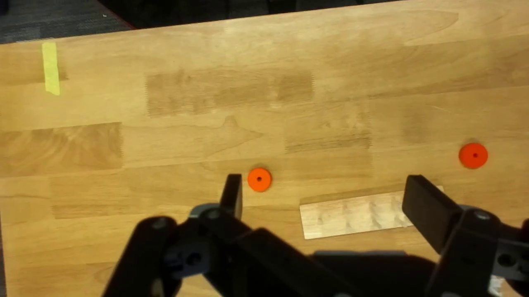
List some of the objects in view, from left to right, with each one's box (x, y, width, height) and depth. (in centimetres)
- yellow tape strip: [42, 42, 18, 53]; 50.7 cm
- orange round disc: [248, 168, 24, 24]; 48.0 cm
- light wooden plank: [300, 191, 112, 48]; 45.9 cm
- orange round disc: [459, 143, 29, 26]; 45.3 cm

